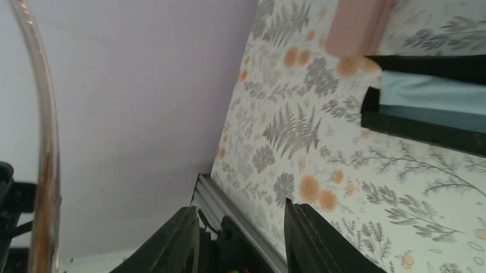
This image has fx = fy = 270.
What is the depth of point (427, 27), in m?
0.309
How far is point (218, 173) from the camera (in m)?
0.698
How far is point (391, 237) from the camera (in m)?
0.300
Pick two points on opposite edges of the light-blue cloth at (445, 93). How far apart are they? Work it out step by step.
Actual size ~ 3.1 cm
Edge pixels: (444, 110), (447, 79)
Size in the image = sqrt((447 - 444)**2 + (110 - 79)**2) = 31 px
